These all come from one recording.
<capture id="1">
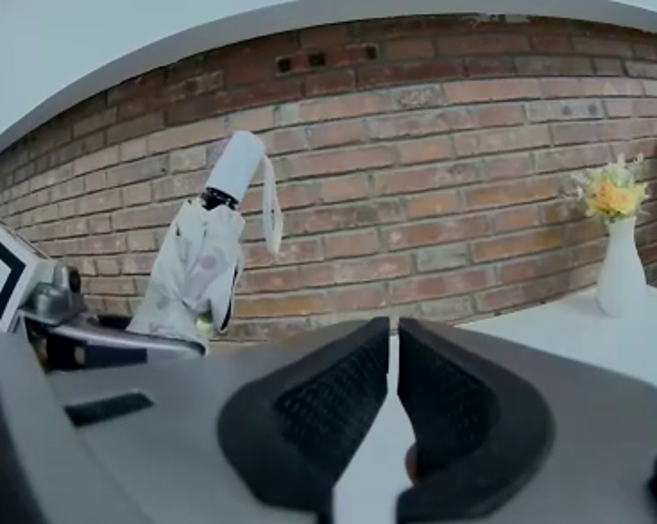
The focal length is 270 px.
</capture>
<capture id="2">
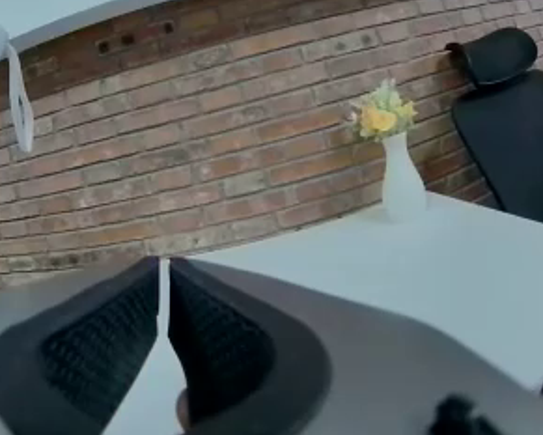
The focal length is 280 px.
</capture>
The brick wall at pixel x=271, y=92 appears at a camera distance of 707mm.
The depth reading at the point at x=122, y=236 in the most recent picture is 733mm.
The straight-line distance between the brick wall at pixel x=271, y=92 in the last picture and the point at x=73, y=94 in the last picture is 558mm.
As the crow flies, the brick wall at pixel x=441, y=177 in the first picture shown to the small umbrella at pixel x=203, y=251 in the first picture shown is 470mm.
